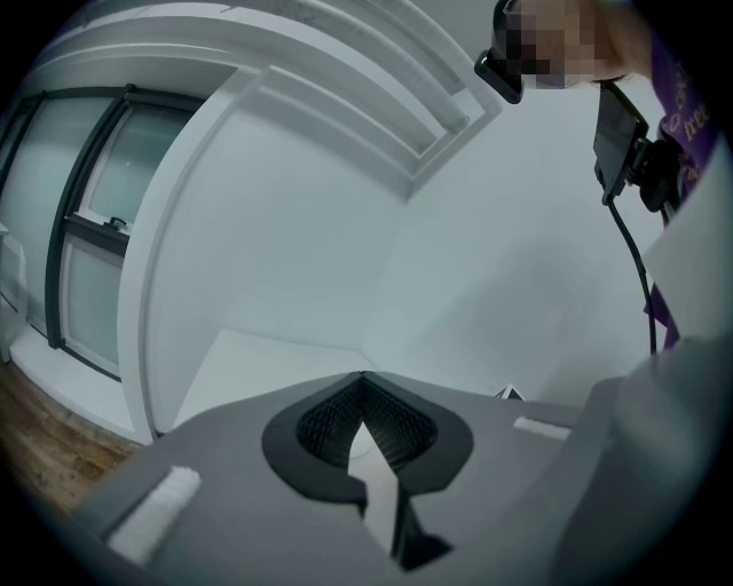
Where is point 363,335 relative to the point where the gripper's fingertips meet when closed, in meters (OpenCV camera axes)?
(-0.013, 0.168, 0.722)

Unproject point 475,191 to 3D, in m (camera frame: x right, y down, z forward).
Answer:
(0.423, -0.379, 0.538)

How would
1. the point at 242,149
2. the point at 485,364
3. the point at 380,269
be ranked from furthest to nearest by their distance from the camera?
1. the point at 380,269
2. the point at 242,149
3. the point at 485,364

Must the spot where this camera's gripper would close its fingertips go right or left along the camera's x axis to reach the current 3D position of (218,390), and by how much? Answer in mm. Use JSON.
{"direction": "left", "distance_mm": 306}

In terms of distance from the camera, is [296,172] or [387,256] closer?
[296,172]

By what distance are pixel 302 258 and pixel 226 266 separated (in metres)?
0.281

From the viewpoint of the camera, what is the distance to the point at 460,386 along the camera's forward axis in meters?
0.417

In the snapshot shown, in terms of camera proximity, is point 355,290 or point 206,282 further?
point 355,290

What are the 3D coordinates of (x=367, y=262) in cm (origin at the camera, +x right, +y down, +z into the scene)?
(1.1, -13.0, 78.4)

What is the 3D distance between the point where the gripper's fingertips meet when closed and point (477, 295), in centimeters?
48.1

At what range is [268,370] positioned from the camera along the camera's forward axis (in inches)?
16.31

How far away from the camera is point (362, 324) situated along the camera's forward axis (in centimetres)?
82.6

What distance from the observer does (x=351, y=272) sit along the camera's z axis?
2.470 feet

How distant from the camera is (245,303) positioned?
0.557 meters

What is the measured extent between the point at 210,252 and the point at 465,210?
928 millimetres

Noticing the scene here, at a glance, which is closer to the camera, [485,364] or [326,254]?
[485,364]

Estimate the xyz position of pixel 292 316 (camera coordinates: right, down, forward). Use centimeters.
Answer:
(-28.6, 10.1, 65.4)

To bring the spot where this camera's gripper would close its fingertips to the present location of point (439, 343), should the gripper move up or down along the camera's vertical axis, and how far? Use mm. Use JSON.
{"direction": "down", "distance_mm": 117}

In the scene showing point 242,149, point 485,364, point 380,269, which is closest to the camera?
point 485,364

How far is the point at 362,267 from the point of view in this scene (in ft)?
2.550

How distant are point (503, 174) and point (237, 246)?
0.983 m

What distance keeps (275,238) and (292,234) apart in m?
0.066

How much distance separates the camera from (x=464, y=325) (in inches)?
18.42

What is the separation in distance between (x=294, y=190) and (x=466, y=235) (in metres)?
0.649

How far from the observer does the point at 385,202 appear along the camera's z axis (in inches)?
30.67

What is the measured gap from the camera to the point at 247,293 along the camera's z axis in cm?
55.7

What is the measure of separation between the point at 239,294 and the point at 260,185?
401mm
